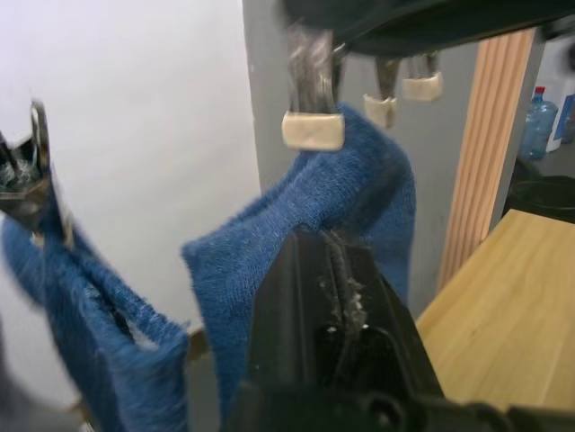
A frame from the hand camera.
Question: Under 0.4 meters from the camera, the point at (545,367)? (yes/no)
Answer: Yes

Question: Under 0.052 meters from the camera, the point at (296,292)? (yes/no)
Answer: No

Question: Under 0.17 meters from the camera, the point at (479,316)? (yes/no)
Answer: No

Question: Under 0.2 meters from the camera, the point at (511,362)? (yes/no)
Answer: No

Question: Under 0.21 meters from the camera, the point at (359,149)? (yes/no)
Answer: Yes

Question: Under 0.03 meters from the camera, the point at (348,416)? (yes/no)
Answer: No

